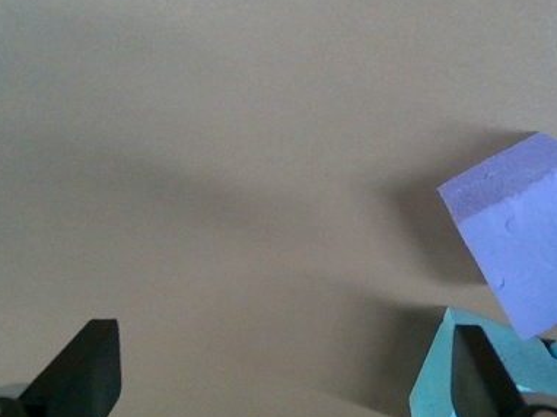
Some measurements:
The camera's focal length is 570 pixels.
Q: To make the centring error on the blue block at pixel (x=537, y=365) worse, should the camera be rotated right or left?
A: left
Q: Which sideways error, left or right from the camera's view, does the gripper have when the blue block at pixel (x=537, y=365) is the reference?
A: left
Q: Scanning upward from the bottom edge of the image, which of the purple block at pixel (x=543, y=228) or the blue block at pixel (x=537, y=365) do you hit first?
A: the blue block
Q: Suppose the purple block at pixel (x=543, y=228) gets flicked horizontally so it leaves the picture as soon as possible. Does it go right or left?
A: right
